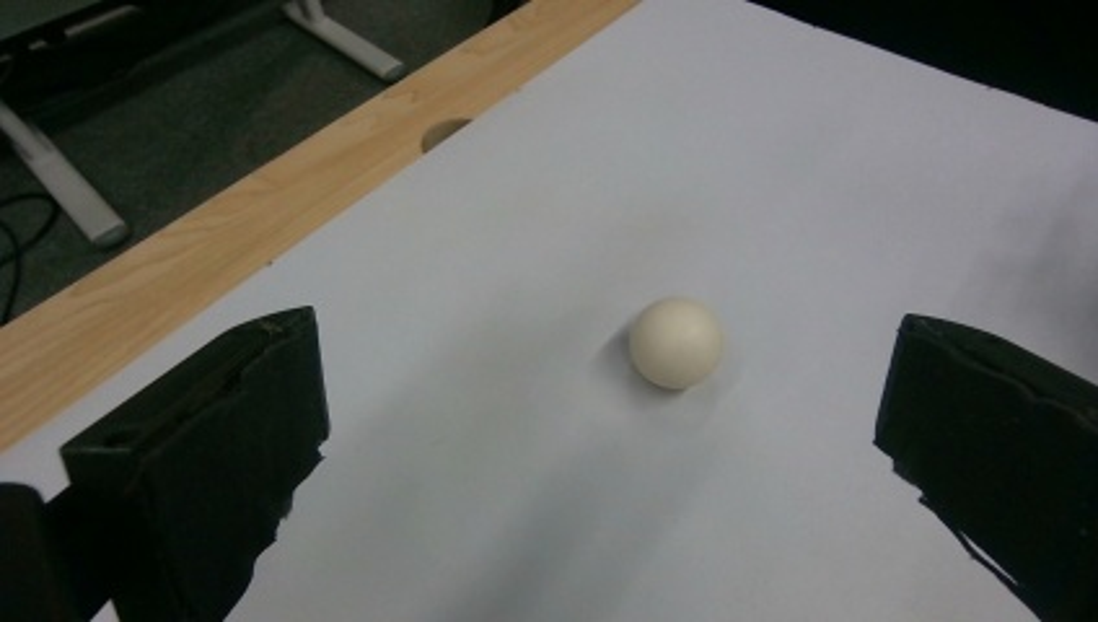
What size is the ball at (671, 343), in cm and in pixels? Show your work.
Actual size ≈ 4.0 cm
Endpoints: (625, 343), (721, 343)
Apparent size = 721 - 625 = 96 px
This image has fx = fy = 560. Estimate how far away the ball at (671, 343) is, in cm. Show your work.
Depth = focal length * actual size / apparent size = 560 * 4.0 / 96 = 23.3 cm
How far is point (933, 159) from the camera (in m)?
0.342
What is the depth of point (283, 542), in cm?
22.1
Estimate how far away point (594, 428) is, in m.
0.246
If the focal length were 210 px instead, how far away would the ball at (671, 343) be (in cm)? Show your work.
Depth = focal length * actual size / apparent size = 210 * 4.0 / 96 = 8.8 cm
